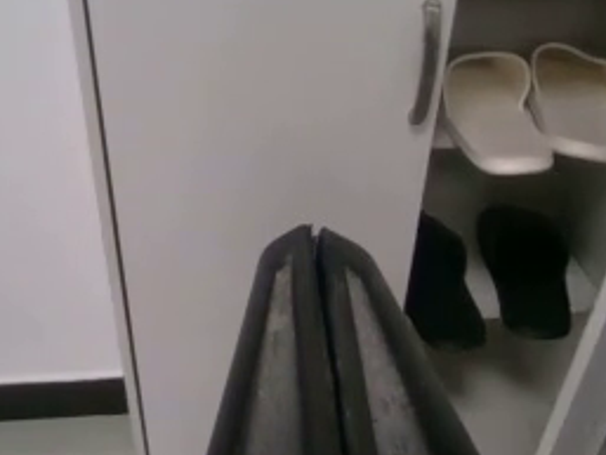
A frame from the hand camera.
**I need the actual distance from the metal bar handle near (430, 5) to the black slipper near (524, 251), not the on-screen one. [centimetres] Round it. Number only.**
40

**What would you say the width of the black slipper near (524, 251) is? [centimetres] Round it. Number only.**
7

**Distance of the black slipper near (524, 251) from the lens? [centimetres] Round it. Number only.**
82

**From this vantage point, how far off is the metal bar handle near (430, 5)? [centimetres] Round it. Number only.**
49

